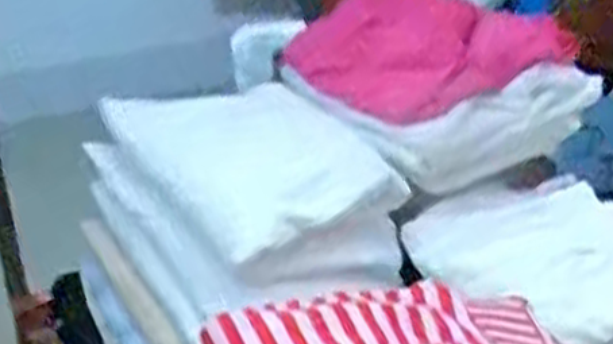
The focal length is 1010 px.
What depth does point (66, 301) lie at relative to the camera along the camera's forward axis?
1026 mm

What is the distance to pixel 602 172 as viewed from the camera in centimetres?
115.2

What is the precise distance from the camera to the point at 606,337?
75.4 cm

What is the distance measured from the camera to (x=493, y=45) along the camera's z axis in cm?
93.6

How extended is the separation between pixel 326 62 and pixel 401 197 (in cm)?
19.0

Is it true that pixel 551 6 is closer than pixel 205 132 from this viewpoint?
No

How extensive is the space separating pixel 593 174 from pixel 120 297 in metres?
0.560

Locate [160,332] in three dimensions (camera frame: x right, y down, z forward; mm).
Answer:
(-125, 137, 856)

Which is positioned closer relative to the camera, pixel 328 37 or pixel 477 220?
pixel 477 220

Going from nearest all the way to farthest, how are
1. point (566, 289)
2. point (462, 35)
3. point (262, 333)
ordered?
1. point (262, 333)
2. point (566, 289)
3. point (462, 35)

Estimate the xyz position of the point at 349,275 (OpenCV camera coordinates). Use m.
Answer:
(0.035, 0.086, 0.830)

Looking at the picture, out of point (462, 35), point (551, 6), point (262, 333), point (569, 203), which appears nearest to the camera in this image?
point (262, 333)

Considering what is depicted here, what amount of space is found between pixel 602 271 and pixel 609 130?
1.477 feet

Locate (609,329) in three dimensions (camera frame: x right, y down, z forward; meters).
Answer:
(0.230, 0.120, 0.756)

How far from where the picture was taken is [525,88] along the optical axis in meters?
0.866

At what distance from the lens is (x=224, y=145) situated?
2.766 ft

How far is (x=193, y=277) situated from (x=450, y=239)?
218mm

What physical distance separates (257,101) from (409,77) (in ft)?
0.479

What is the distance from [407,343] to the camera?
62.2cm

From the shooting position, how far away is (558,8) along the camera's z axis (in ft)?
5.433

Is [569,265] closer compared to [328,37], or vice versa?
[569,265]

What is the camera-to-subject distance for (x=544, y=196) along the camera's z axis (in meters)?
0.883

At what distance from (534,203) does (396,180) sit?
0.133 meters
